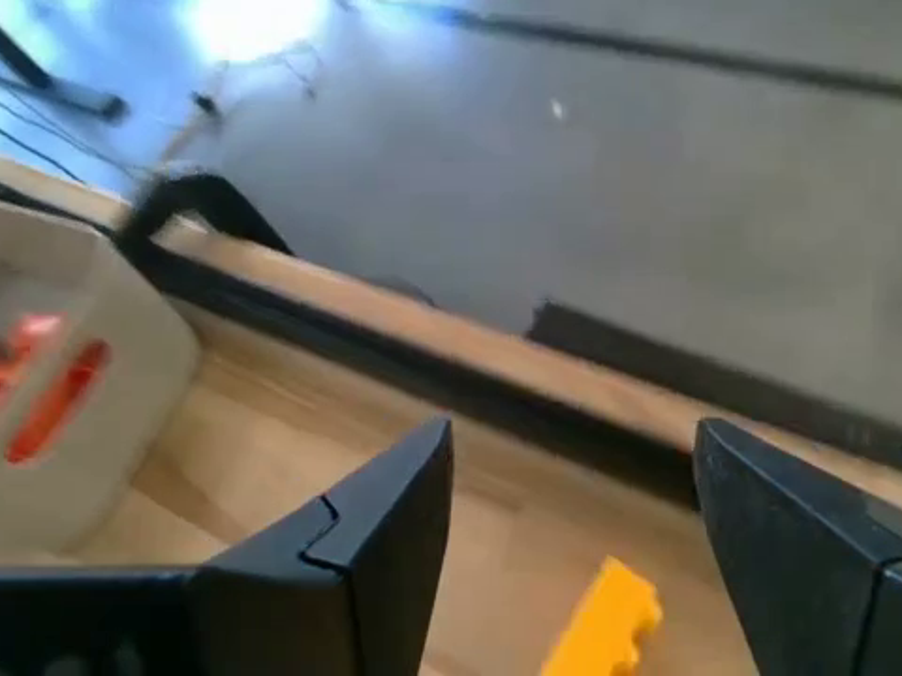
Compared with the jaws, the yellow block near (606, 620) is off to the right.
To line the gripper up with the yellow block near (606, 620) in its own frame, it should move 1.8 cm right and 10.6 cm down.
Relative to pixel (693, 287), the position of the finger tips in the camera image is lower.
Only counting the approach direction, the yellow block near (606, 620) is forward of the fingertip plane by 6.3 cm.
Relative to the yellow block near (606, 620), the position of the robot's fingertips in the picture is higher.
